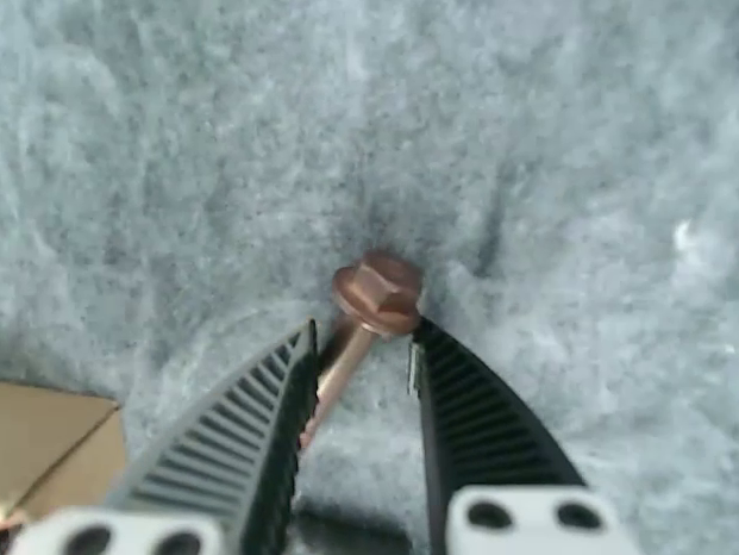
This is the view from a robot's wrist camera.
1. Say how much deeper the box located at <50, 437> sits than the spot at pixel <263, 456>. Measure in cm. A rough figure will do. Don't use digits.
four centimetres
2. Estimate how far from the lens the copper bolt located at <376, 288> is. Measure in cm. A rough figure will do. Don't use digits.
eleven centimetres
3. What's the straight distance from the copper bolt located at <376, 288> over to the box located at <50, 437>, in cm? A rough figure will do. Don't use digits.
nine centimetres
